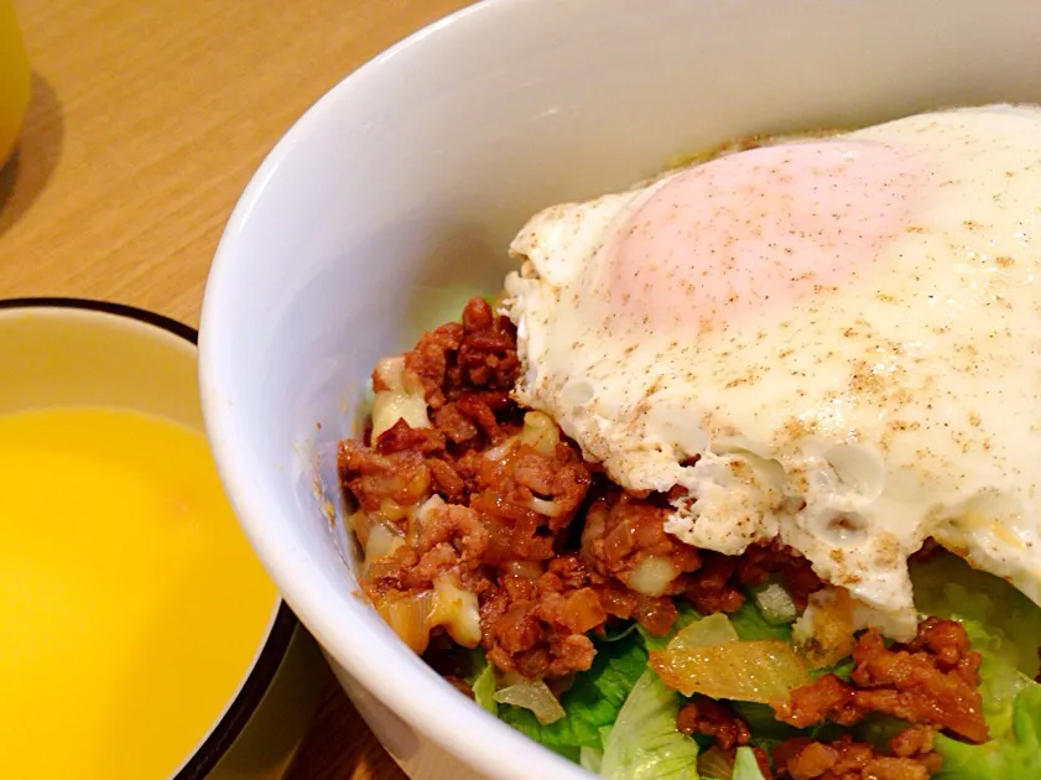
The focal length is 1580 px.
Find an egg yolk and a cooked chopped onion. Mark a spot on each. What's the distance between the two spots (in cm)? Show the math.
Egg yolk: at (756, 234), depth ≈ 20.2 cm
Cooked chopped onion: at (733, 670), depth ≈ 18.8 cm
Offset in the image plane ≈ 5.4 cm
Depth offset = 20.2 − 18.8 = 1.4 cm
Straight-line distance = √(offset in the image plane² + depth offset²) = √(5.4² + 1.4²) = 5.6 cm
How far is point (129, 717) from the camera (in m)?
0.225
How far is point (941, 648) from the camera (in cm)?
18.3
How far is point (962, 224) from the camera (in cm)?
19.5
